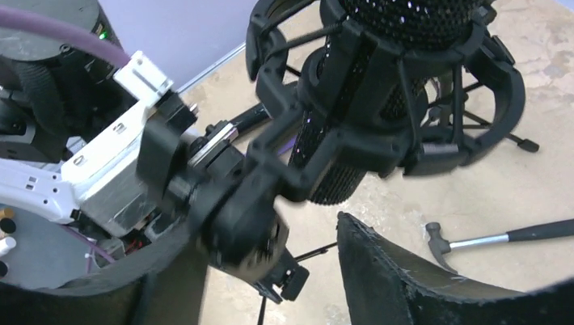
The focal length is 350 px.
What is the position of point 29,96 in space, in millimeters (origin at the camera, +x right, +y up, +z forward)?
(-137, 35, 180)

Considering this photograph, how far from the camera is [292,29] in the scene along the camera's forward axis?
2.262 feet

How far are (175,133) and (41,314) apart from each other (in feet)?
0.325

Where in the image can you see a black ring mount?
[382,99]

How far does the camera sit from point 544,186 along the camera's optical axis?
16.88 inches

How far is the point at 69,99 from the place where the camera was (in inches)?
7.37

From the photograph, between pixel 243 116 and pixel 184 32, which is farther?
pixel 184 32

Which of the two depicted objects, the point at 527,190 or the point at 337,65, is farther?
the point at 527,190

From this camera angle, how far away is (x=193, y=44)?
2.416 feet

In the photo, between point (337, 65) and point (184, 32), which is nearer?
point (337, 65)

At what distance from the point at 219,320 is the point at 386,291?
479 millimetres

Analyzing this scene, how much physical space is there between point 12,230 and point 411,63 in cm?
89.1

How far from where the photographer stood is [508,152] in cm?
45.9

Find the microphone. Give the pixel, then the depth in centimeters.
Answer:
(406, 8), 11.1 centimeters

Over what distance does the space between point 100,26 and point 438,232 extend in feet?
1.366

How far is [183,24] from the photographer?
0.695m

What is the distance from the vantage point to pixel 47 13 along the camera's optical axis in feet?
0.554

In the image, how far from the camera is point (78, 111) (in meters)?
0.197

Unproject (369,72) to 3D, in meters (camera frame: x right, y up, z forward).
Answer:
(0.029, 0.032, 0.123)
